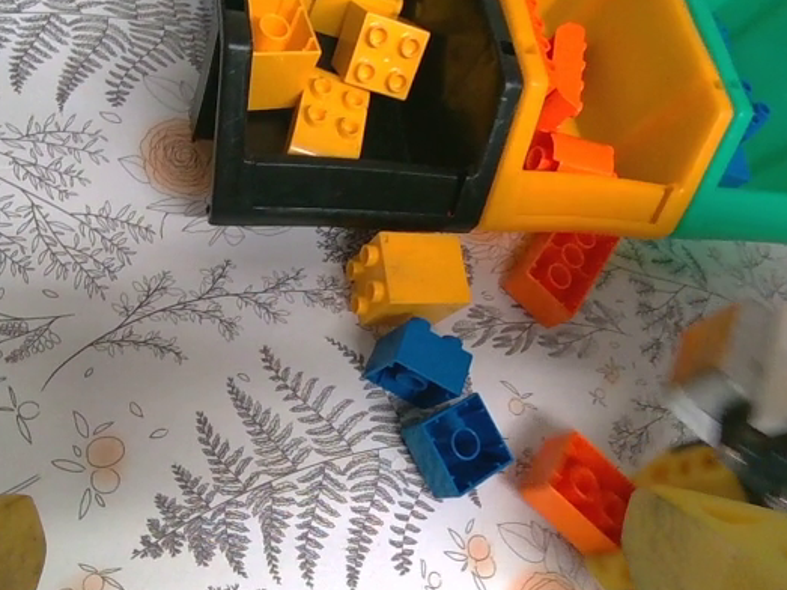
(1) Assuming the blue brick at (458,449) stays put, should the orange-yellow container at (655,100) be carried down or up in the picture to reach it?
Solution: down
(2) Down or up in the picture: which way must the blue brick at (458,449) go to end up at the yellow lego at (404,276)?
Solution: up
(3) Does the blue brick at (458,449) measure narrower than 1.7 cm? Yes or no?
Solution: no
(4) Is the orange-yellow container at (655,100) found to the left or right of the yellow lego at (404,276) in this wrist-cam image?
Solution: right
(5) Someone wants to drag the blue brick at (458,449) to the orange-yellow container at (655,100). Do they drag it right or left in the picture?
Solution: right
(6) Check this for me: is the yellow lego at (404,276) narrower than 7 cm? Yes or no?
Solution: yes
